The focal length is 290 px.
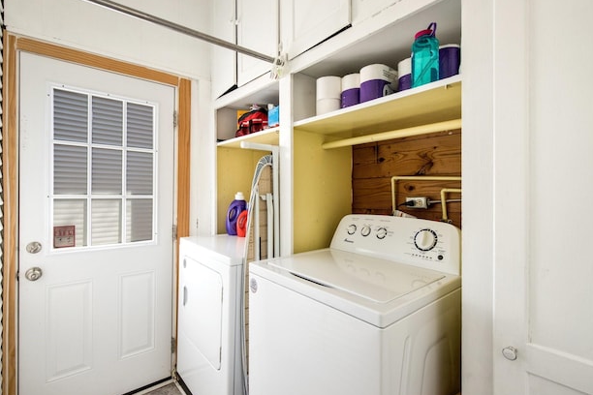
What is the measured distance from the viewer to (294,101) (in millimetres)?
1516

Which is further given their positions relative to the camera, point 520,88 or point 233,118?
point 233,118

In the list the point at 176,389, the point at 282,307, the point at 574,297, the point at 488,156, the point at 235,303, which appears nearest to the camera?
the point at 574,297

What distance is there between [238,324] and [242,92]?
141cm

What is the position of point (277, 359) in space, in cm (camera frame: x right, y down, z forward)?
(-8, 64, 113)

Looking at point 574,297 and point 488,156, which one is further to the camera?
point 488,156

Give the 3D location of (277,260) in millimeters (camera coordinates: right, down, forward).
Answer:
(-89, 292, 1331)

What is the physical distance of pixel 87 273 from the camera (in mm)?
1824

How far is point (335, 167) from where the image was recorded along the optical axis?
1789mm

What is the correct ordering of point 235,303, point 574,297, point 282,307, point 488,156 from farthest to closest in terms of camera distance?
point 235,303 > point 282,307 > point 488,156 > point 574,297

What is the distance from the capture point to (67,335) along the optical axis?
1762 mm

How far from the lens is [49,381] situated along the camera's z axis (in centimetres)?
171

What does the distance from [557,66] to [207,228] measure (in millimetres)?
2139

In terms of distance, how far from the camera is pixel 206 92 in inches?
88.7

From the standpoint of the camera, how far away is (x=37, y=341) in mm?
1670

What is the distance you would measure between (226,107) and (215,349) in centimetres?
170

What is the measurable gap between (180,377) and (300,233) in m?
1.48

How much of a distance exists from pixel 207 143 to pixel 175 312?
1.31m

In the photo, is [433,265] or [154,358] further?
[154,358]

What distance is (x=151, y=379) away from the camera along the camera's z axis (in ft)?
6.72

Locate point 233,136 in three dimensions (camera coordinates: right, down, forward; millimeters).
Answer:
(-514, -490, 2314)

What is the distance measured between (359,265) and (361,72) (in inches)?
33.4

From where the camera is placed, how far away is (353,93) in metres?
1.31
